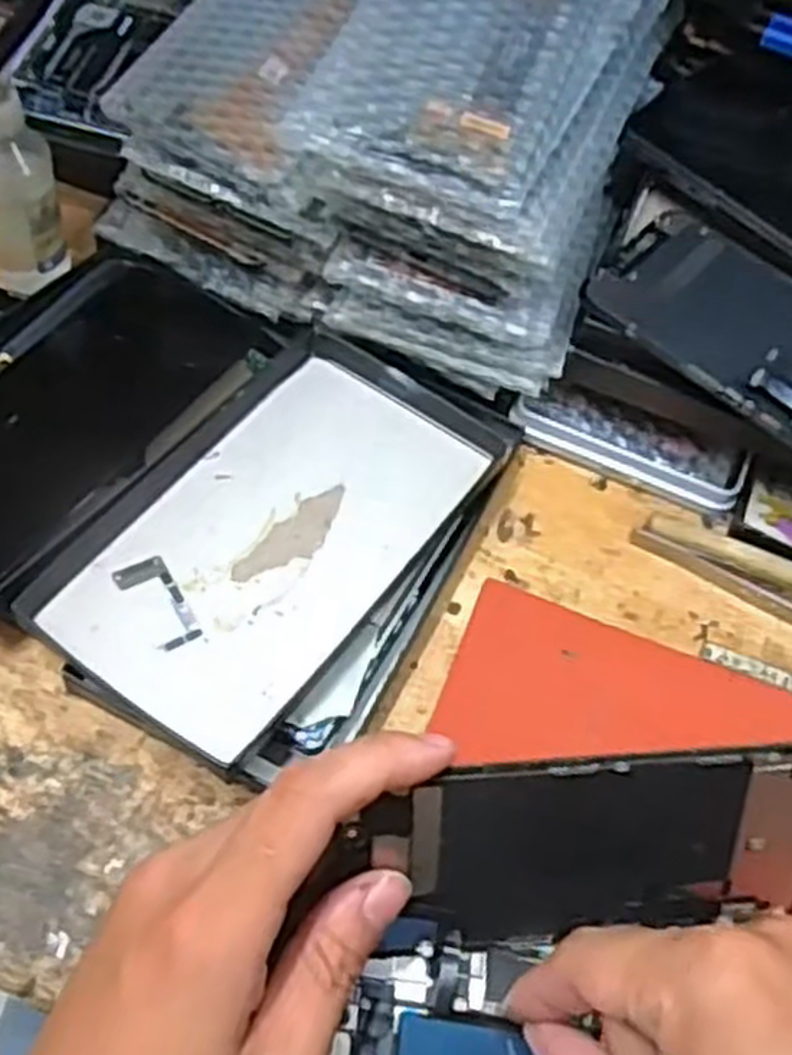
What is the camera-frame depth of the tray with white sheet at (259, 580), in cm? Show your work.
Opposite edges: (428, 389), (112, 705)
True size across the line of sight ≈ 16.8 cm
Size in pixels = √((428 − 112)² + (705 − 389)²) = 447 px
Focal length ≈ 1030 px
Depth = focal length × true size ÷ size in pixels = 1030 × 16.8 ÷ 447 = 38.7 cm
